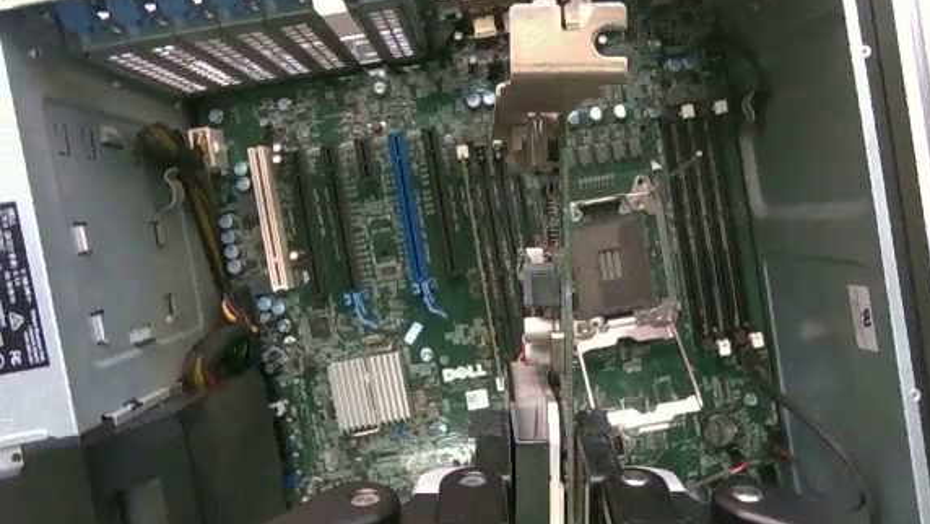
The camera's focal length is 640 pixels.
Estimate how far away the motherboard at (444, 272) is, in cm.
38.9
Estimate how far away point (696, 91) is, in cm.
39.3
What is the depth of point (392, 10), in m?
0.295
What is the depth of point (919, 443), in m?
0.254
